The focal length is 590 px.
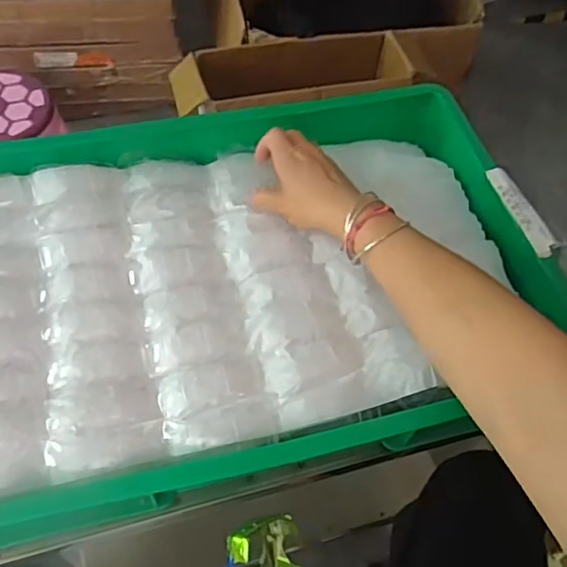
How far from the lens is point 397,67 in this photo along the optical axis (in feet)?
3.732

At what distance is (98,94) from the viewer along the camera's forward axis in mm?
1347

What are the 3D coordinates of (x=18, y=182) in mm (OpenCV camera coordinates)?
(-254, -95, 562)

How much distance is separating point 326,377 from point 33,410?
0.227 metres

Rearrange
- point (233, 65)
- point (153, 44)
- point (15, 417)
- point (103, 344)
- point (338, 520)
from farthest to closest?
point (153, 44), point (233, 65), point (338, 520), point (103, 344), point (15, 417)

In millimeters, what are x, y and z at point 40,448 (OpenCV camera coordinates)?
(-178, 122, 414)

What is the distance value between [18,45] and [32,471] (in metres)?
1.108

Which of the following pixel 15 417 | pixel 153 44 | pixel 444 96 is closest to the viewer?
pixel 15 417

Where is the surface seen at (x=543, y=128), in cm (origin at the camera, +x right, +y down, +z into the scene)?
(65.0, -38.2, 153.5)

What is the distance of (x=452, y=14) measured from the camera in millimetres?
1335

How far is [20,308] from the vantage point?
0.493 meters

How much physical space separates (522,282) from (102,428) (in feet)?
1.258

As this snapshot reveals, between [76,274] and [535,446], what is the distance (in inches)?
15.21

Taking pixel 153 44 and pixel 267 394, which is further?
pixel 153 44

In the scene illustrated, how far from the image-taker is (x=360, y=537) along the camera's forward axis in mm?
899

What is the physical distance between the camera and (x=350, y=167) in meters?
0.631

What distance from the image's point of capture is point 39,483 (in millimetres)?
408

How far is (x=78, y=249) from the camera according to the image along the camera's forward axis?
1.736 feet

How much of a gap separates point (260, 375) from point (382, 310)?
0.117 meters

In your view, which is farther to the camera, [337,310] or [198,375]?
[337,310]

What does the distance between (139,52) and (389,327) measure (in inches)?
41.53

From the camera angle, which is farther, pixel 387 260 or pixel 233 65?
pixel 233 65

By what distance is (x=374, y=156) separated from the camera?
25.31 inches
